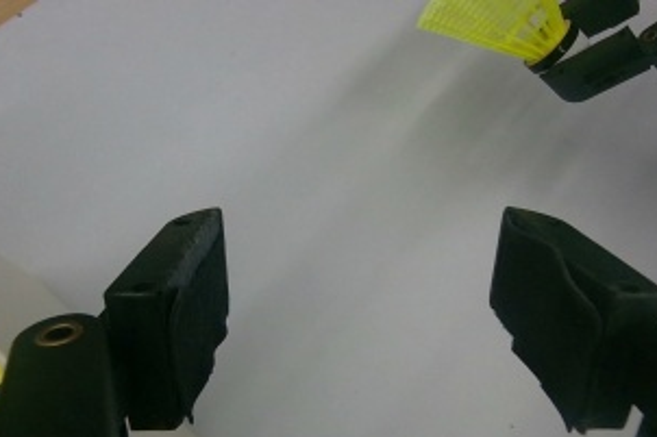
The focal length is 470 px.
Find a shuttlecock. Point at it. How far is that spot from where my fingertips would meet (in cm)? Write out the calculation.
Where the fingertips would meet: pixel (349, 240), depth: about 10.8 cm
Shuttlecock: pixel (518, 27), depth: about 21.9 cm
Forward = object depth - fingertip depth = 21.9 - 10.8 = 11.1 cm
Right of the fingertips: about 8.4 cm
Down from the fingertips: about -10.5 cm
Straight-line distance = sqrt(forward^2 + right^2 + down^2) = sqrt(11.1^2 + 8.4^2 + (-10.5)^2) = 17.4 cm
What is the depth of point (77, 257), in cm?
25.2
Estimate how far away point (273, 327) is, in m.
0.25
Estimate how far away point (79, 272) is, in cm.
25.0
